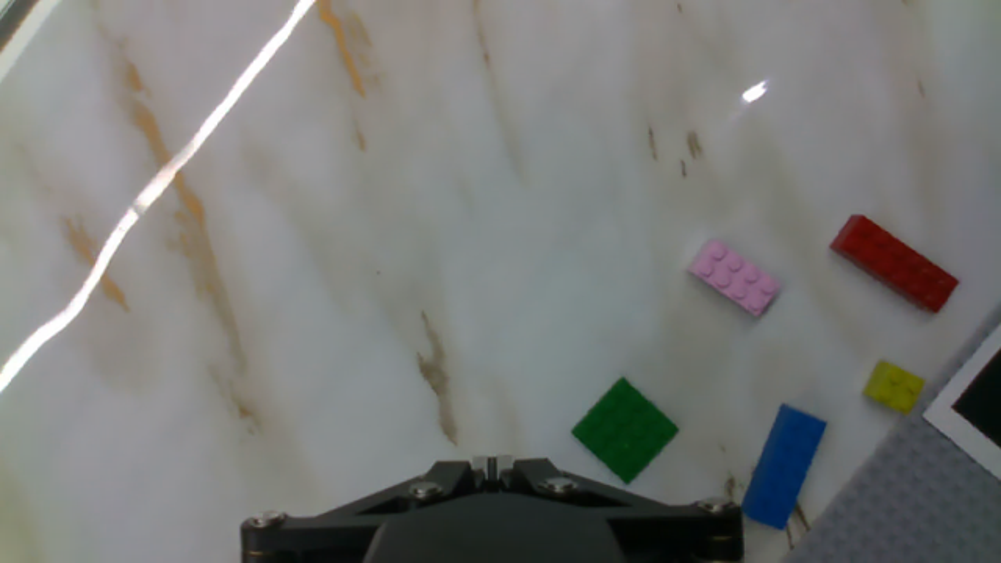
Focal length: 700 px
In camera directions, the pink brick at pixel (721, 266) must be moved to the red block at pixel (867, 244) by 5.8 centimetres right, 0.9 centimetres up and 0.1 centimetres back.
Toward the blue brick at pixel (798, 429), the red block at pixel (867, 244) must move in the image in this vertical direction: down.
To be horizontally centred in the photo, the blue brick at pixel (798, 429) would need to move left.
